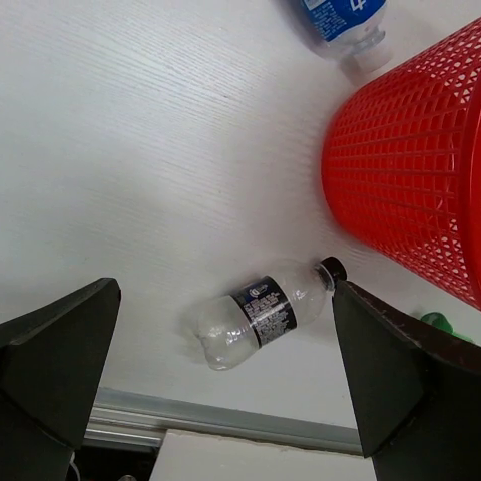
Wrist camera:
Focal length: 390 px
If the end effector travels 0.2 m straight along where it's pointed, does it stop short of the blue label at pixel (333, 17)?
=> yes
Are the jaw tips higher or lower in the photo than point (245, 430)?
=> higher
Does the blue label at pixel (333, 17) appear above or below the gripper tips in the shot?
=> above
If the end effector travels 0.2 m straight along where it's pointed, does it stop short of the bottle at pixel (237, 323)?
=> no
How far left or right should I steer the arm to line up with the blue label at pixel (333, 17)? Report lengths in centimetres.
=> 8.2 cm to the right
